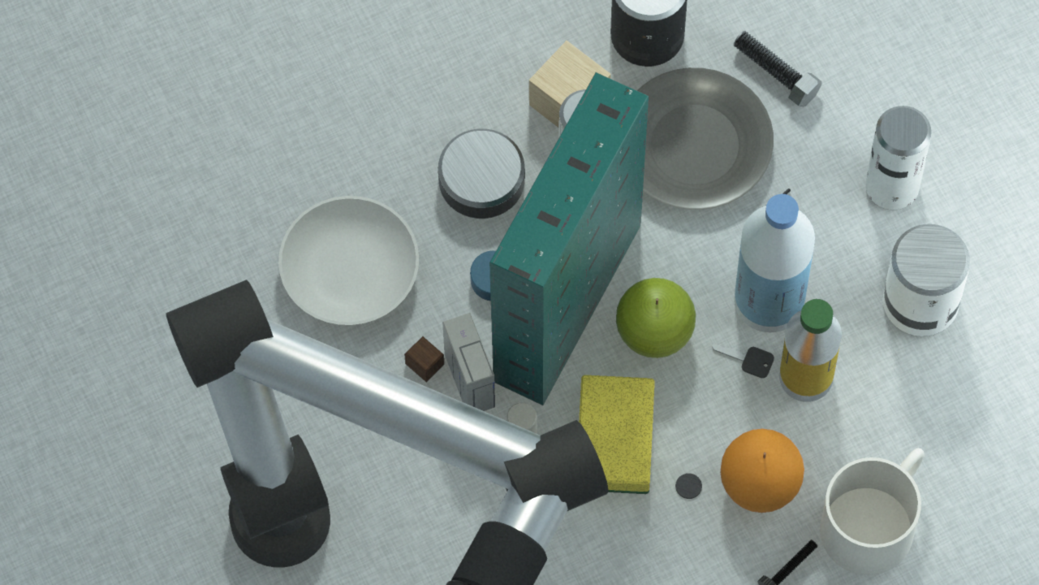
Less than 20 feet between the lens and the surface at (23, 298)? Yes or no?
yes

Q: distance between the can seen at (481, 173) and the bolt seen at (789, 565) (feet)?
Looks like 1.6 feet.

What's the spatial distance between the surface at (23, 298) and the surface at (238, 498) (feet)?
roughly 1.2 feet

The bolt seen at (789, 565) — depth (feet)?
The bolt seen at (789, 565) sits about 11.9 feet away.

